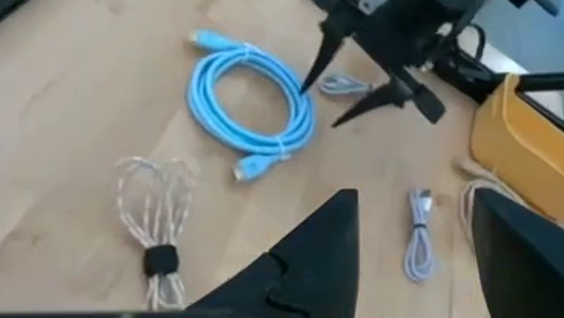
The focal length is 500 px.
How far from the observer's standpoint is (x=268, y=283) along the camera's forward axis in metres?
0.068

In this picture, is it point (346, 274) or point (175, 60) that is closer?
point (346, 274)

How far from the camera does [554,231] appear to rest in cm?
7.7

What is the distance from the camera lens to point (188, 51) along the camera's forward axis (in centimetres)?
52.7

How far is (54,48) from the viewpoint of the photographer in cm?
46.3

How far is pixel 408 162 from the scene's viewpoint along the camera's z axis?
0.587 meters

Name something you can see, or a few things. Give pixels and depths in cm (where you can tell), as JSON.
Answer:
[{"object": "blue coil", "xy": [249, 106], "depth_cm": 52.4}, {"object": "yellow bin", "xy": [535, 151]}]

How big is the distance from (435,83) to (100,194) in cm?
47.7

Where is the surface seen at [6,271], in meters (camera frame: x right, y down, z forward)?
(-0.177, 0.072, 0.367)

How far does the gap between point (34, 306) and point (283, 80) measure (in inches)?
11.95

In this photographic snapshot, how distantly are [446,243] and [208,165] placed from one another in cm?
27.7

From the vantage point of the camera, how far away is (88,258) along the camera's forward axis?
15.38 inches

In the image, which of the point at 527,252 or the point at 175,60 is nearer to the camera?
the point at 527,252

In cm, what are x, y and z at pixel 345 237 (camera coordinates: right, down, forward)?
(1.1, 1.3, 8.2)

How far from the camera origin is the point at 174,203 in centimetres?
43.9

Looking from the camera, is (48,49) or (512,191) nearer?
(48,49)

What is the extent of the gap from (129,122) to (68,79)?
6.1 cm

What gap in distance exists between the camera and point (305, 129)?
52.1cm
